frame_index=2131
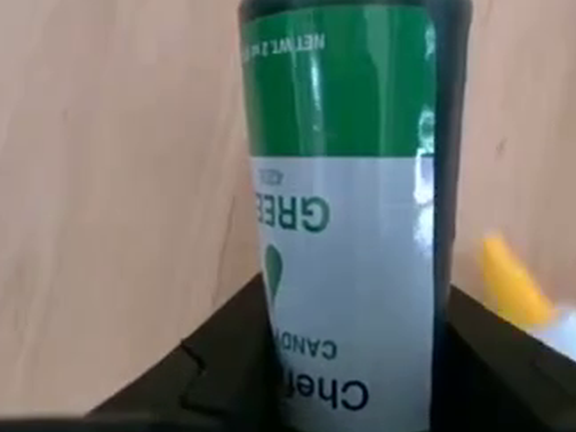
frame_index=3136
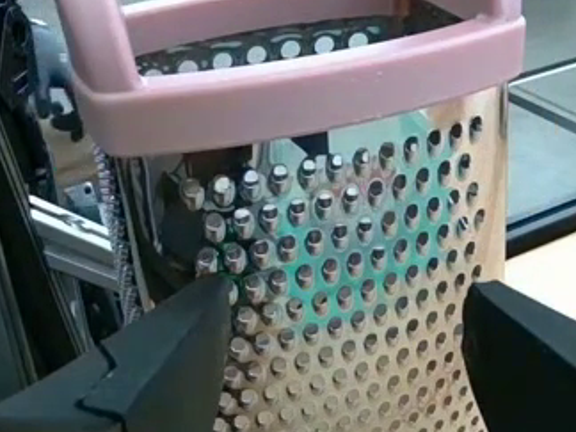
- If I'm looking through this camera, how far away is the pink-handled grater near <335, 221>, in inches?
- 5.5 in
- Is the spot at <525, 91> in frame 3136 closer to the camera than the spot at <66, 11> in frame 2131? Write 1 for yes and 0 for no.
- 0
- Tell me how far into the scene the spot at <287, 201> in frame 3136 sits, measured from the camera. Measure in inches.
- 5.3 in
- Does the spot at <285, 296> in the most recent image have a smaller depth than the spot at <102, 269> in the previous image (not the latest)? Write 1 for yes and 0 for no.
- 1
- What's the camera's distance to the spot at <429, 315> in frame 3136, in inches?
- 6.4 in
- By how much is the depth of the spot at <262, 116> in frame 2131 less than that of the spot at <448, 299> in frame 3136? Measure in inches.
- 3.5 in
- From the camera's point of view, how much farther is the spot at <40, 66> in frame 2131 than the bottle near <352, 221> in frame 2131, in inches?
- 4.1 in
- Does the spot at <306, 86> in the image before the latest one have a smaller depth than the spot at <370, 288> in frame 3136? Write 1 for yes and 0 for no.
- 1
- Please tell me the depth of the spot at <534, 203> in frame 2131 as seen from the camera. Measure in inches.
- 6.9 in
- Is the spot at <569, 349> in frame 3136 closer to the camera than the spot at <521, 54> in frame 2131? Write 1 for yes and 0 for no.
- 1
